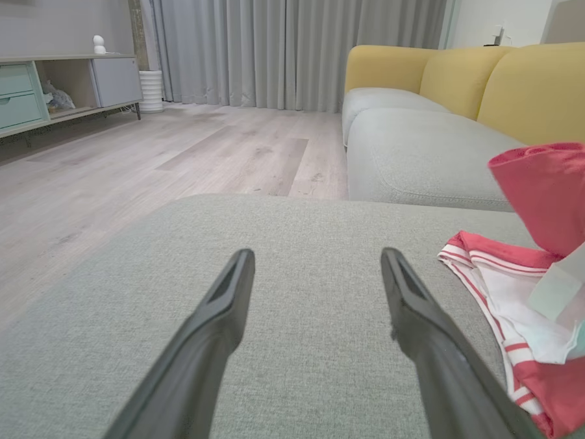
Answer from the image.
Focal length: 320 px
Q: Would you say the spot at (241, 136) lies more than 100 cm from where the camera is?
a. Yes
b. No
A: a
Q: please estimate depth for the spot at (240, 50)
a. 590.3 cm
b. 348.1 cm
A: b
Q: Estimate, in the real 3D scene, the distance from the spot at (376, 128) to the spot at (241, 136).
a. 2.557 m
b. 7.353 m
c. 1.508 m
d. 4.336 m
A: c
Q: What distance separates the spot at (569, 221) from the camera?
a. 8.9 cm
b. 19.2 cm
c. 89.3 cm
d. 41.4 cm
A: b
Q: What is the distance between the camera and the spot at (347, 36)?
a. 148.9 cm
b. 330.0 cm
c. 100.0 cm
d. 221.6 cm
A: b
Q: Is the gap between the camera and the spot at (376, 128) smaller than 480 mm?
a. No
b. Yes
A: a
